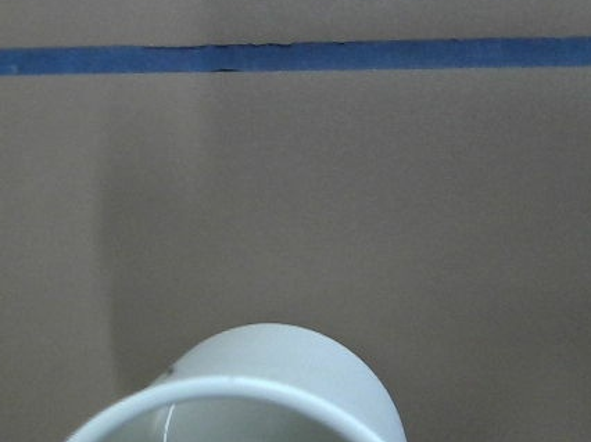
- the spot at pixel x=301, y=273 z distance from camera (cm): 22.0
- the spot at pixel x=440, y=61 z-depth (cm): 21.4
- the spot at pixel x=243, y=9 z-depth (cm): 21.8
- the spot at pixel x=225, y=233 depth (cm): 22.2
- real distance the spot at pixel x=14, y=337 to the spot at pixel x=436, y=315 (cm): 14.7
